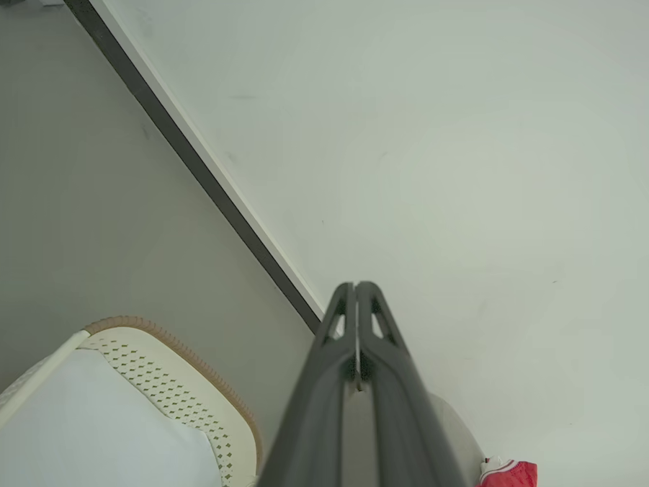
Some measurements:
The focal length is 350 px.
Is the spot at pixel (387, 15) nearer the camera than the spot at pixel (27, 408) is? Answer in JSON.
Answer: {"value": false}
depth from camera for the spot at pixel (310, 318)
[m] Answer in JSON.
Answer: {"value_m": 0.908}
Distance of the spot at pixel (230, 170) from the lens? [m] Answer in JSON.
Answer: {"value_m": 0.741}
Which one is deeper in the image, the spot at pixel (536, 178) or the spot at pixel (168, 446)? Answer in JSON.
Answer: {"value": "spot at pixel (536, 178)"}
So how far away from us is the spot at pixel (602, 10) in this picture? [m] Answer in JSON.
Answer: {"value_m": 0.481}
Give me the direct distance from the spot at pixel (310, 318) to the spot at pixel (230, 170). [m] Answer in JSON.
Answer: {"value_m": 0.413}
